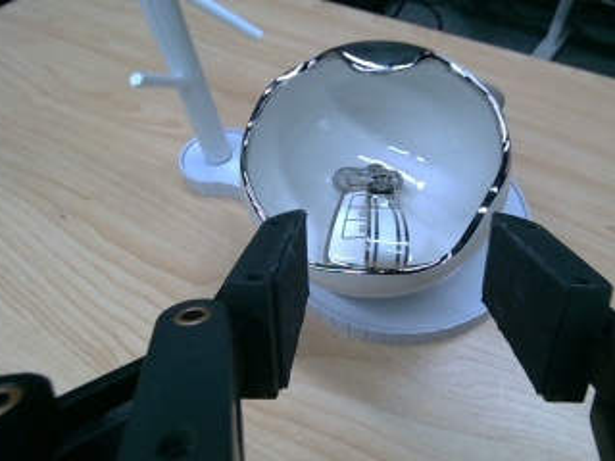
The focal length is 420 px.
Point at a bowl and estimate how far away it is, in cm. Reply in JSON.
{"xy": [375, 143], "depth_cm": 26.6}
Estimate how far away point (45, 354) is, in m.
0.24
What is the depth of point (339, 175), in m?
0.27
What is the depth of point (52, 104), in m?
0.38
